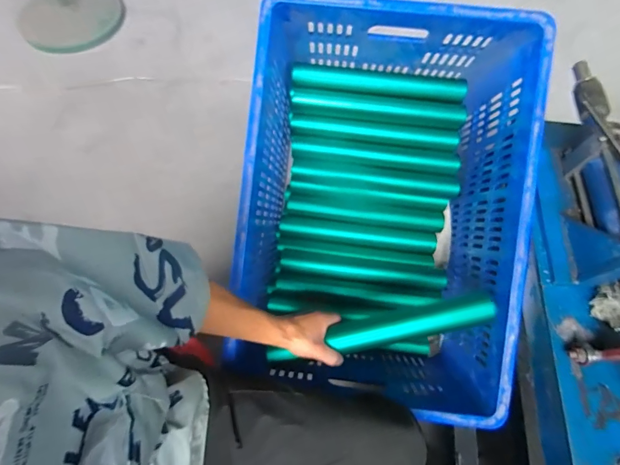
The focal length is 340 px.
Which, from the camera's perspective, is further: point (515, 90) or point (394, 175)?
point (394, 175)

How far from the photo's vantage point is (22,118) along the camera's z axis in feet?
4.358

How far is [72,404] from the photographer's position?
0.889 ft

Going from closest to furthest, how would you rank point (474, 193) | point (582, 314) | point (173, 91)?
point (582, 314), point (474, 193), point (173, 91)

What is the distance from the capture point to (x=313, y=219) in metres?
0.793

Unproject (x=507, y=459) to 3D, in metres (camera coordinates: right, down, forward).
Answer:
(0.462, 0.532, 0.802)

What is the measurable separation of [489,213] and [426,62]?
317 mm

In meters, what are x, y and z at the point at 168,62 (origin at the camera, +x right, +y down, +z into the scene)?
(-0.585, -0.700, 1.412)

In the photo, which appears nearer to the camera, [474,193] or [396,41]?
[396,41]

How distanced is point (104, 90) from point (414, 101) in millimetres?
1192

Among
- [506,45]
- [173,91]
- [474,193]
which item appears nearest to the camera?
[506,45]

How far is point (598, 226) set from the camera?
476 millimetres

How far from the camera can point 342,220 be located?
787 mm

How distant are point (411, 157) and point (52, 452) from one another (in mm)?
711

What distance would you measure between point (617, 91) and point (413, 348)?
147.5 centimetres

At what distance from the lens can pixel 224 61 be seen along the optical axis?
1416 millimetres

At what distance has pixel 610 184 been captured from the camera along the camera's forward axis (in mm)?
479

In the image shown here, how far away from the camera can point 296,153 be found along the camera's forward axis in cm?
75.6

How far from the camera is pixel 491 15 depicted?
51.9 cm

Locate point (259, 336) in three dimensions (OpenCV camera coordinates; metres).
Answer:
(-0.074, 0.154, 0.508)

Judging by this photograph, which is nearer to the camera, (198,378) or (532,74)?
(198,378)

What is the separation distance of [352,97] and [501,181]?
0.335 meters

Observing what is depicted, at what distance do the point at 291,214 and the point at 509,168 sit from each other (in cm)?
44.4
